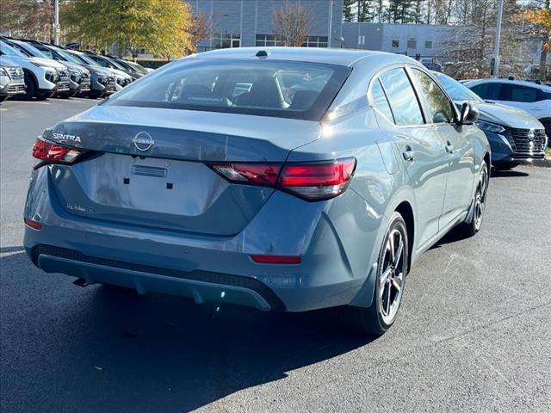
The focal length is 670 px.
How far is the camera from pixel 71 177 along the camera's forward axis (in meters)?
3.63

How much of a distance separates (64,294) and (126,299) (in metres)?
0.46

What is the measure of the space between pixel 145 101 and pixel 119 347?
1478mm

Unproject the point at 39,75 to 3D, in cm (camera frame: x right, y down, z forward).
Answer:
(-712, -395, 2033)

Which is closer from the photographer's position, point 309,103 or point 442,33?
point 309,103

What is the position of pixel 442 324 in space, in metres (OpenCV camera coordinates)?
(1.10, 0.78, 4.46)

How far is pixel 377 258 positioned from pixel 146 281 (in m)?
1.28

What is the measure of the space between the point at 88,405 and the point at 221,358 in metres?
0.83

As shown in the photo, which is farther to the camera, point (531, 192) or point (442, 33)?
point (442, 33)

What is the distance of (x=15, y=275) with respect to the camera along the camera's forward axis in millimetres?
5129

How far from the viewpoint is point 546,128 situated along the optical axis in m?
16.3

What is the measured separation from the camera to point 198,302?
351cm

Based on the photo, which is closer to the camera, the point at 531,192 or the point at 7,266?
the point at 7,266

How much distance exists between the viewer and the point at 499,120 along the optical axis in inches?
454

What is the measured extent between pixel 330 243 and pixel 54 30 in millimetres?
37726

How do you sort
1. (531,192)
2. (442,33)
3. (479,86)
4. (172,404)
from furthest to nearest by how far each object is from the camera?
1. (442,33)
2. (479,86)
3. (531,192)
4. (172,404)

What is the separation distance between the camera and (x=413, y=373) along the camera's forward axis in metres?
3.72

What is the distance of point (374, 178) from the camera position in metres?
3.72

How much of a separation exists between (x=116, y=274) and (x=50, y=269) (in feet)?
1.60

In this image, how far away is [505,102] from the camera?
52.1ft

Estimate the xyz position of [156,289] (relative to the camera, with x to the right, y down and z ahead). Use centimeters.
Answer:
(-62, 43, 351)

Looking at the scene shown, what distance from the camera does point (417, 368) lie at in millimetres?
3785

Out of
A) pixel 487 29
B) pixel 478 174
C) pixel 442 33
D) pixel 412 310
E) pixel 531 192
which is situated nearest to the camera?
pixel 412 310
